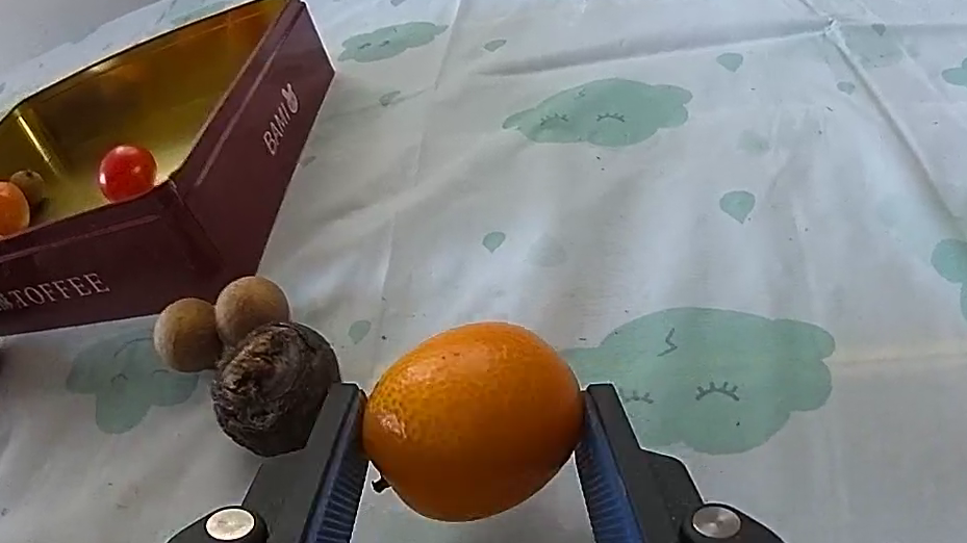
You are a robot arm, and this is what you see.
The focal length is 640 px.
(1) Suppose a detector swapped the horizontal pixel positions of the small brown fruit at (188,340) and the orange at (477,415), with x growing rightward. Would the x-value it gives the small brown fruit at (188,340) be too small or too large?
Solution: too large
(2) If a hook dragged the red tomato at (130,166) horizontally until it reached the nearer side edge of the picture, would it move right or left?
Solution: left
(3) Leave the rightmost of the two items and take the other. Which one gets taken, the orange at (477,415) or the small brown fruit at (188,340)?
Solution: the small brown fruit
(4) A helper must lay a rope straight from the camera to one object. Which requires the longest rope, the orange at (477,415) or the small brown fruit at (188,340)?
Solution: the small brown fruit
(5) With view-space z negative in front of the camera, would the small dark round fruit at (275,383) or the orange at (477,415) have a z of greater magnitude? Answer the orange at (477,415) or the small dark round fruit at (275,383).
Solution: the small dark round fruit
